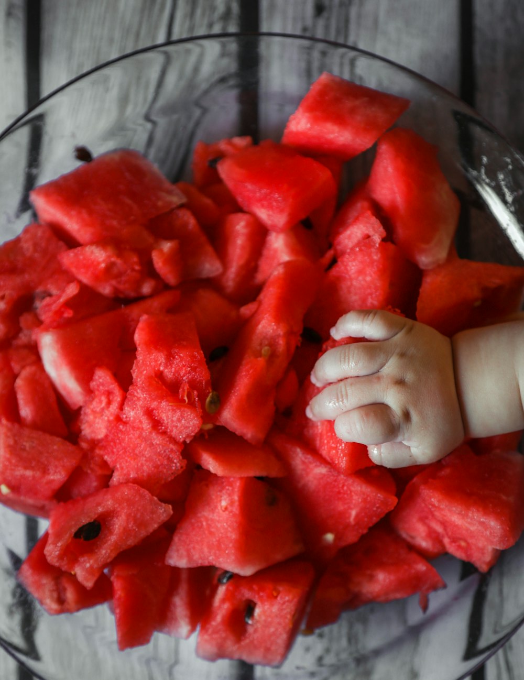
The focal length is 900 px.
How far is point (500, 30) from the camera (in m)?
0.462
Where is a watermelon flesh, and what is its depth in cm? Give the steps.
Location: (371, 576)
Edge pixels: (313, 599), (422, 557)
Size in pixels = sqrt((422 - 313)**2 + (599 - 557)**2) = 117 px
Real size ~ 5.2 cm
Distance = focal length * real size / size in pixels = 900 * 5.2 / 117 = 40.0 cm
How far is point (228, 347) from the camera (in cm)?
40.6
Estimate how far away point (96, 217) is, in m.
0.396
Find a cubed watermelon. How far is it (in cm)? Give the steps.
Location: (107, 199)
Edge pixels: (34, 209), (179, 189)
Size in pixels = sqrt((179 - 34)**2 + (209 - 189)**2) = 146 px
Real size ~ 6.5 cm
Distance = focal length * real size / size in pixels = 900 * 6.5 / 146 = 40.1 cm
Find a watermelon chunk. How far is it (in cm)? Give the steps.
Location: (264, 351)
Edge pixels: (235, 432), (300, 260)
Size in pixels = sqrt((300 - 235)**2 + (432 - 260)**2) = 184 px
Real size ~ 7.8 cm
Distance = focal length * real size / size in pixels = 900 * 7.8 / 184 = 38.2 cm
